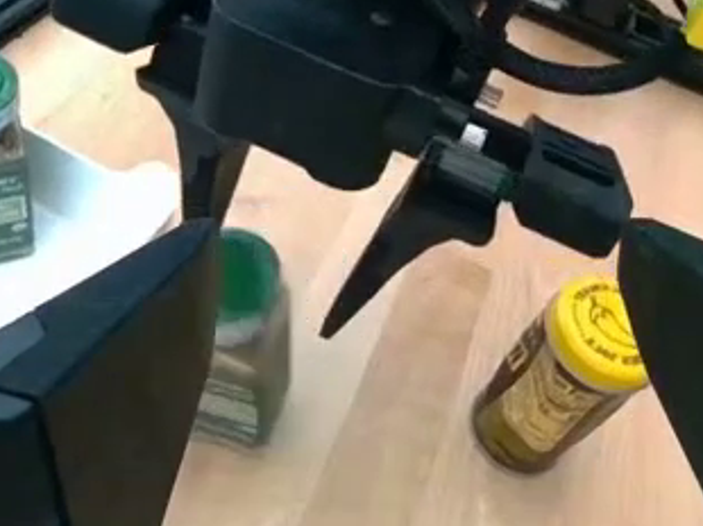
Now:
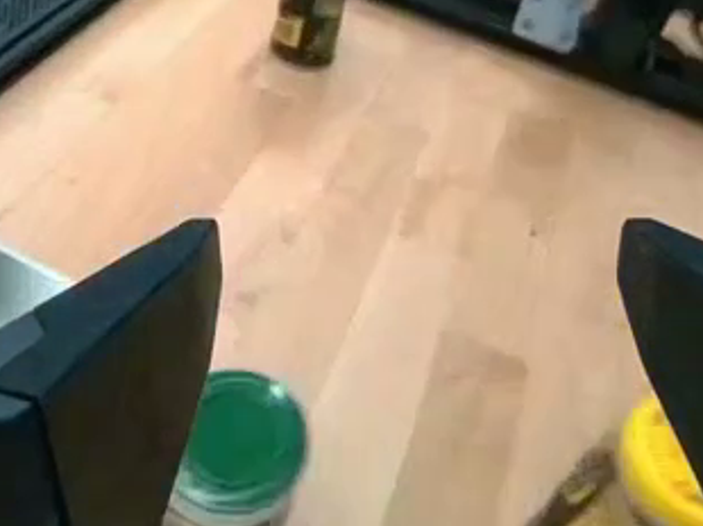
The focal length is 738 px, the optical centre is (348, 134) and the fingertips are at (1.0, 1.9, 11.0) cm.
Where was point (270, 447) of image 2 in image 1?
[256, 280]
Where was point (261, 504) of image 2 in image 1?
[253, 319]
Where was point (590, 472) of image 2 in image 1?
[529, 342]
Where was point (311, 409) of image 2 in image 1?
[301, 292]
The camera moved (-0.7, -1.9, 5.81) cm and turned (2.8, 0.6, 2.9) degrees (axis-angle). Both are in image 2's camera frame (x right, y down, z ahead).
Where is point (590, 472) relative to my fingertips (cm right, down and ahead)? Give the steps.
Same point in image 1: (529, 342)
Lens distortion: small
With the camera's turn undone = (529, 342) rotated by (-2.8, -0.6, -2.9) degrees = (535, 371)
Shift in y = 371 − 472 = -101 px
Pixels from centre = 371 − 134 = 237 px
Depth = (focal length × move down − pixels from centre × move ahead) / shift = (738 × (-1.9) − 237 × 5.81) / (-101) = (-1402.2 − 1376.97) / (-101) = -2779.17 / (-101) = 27.5 cm
Right of the camera = (x − centre x) × depth / focal length = (590 − 348) × 27.5 / 738 = 9.0 cm
Down from the camera = (y − centre y) × depth / focal length = (472 − 134) × 27.5 / 738 = 12.6 cm
From the fingertips = (right, down, depth) − fingertips = (9.0, 12.6, 27.5) − (1.0, 1.9, 11.0) = (8.0, 10.7, 16.5) cm
Between the fingers? no
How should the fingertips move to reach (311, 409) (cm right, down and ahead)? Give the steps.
Same point in image 1: (301, 292)
Lens distortion: small
With the camera's turn undone = (301, 292) rotated by (-2.8, -0.6, -2.9) degrees = (302, 333)
Shift in y = 333 − 409 = -76 px
Pixels from centre = 333 − 134 = 199 px
Depth = (focal length × move down − pixels from centre × move ahead) / shift = (738 × (-1.9) − 199 × 5.81) / (-76) = (-1402.2 − 1156.19) / (-76) = -2558.39 / (-76) = 33.7 cm
Right of the camera = (x − centre x) × depth / focal length = (311 − 348) × 33.7 / 738 = -1.7 cm
Down from the camera = (y − centre y) × depth / focal length = (409 − 134) × 33.7 / 738 = 12.6 cm
From the fingertips = (right, down, depth) − fingertips = (-1.7, 12.6, 33.7) − (1.0, 1.9, 11.0) = (-2.7, 10.7, 22.7) cm
Between the fingers? no
